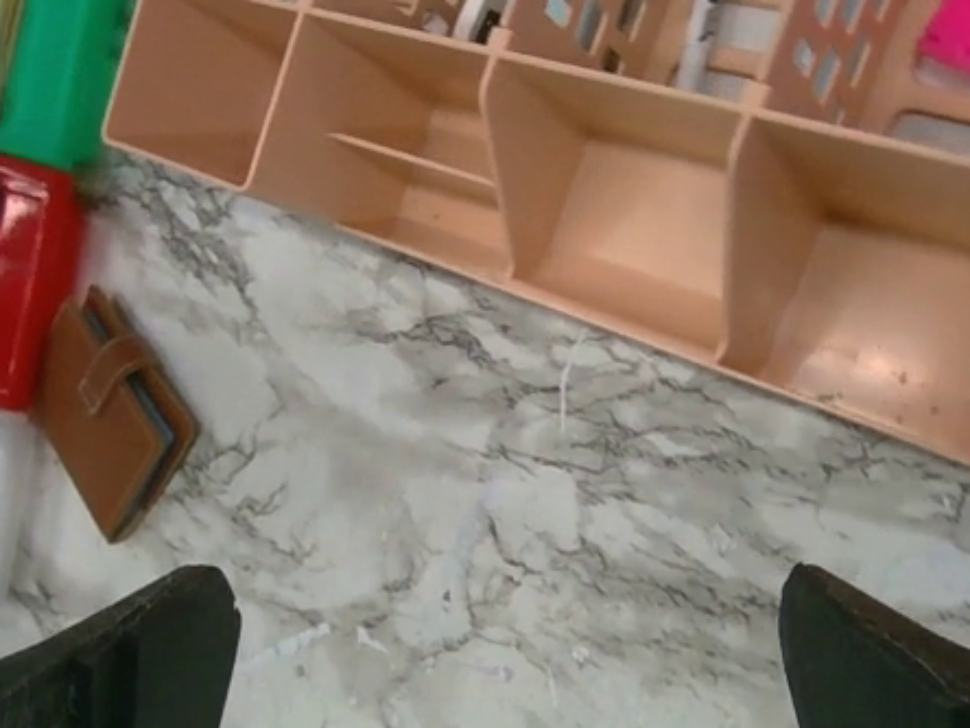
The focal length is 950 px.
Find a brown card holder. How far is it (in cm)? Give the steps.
Location: (123, 449)
Edges: (56, 319), (159, 495)
Span in the image = √((159 - 56)² + (495 - 319)²) = 204 px
Actual span ≈ 10.4 cm
Distance from the camera = focal length · actual span / span in the image = 950 · 10.4 / 204 = 48.4 cm
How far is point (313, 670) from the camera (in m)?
0.409
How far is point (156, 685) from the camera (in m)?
0.118
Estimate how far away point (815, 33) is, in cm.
24.9
